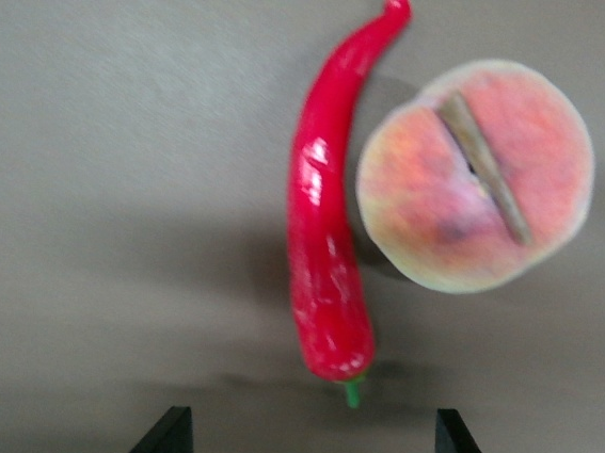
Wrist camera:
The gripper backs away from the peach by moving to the left.
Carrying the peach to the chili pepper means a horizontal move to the left in the frame.
